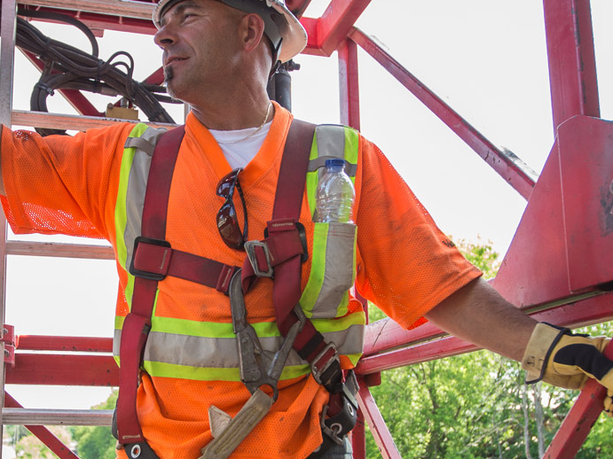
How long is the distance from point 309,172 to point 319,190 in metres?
0.07

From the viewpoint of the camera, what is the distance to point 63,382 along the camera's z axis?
5.40 meters

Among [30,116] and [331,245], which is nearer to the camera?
[331,245]

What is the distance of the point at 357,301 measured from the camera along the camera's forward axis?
221cm

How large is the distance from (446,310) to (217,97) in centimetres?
100

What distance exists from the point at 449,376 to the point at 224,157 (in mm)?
38609

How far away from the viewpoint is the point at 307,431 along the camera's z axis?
80.1 inches

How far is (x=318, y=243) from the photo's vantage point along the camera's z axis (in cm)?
210

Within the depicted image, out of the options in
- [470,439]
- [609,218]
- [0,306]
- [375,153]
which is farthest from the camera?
[470,439]

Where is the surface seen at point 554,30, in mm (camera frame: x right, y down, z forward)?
(792, -639, 2519)

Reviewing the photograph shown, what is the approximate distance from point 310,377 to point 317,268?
0.96 ft

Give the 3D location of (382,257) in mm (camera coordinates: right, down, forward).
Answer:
(225, 82, 2328)

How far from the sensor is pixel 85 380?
5.44m

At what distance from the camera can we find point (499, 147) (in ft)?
11.4

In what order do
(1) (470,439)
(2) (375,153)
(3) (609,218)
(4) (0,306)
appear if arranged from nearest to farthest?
(3) (609,218), (2) (375,153), (4) (0,306), (1) (470,439)

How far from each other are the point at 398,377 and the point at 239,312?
38888mm

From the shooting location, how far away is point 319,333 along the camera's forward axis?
2075mm

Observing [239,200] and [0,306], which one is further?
[0,306]

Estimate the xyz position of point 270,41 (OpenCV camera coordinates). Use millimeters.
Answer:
(-136, -707, 2853)

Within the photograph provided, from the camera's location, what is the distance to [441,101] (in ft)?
13.1

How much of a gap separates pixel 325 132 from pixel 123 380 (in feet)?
3.09

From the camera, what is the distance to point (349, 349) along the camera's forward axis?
7.10 feet

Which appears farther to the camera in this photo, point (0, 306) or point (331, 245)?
point (0, 306)
